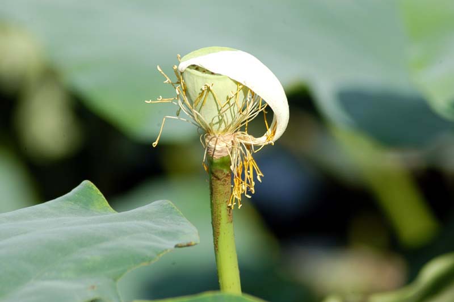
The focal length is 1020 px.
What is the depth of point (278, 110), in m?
0.506
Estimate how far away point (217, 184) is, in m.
0.517
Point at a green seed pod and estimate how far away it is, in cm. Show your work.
Location: (213, 95)
Opposite edges: (183, 58), (234, 117)
Size in the image = √((234 - 183)² + (117 - 58)²) = 78 px
True size ≈ 3.9 cm
Distance from the camera = focal length × true size / size in the image = 1020 × 3.9 / 78 = 51.0 cm
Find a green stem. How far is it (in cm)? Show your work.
Location: (223, 225)
Opposite edges: (217, 159), (230, 292)
Size in the image = √((230 - 217)² + (292 - 159)²) = 134 px
True size ≈ 6.8 cm
Distance from the camera = focal length × true size / size in the image = 1020 × 6.8 / 134 = 51.8 cm
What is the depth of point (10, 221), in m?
0.560
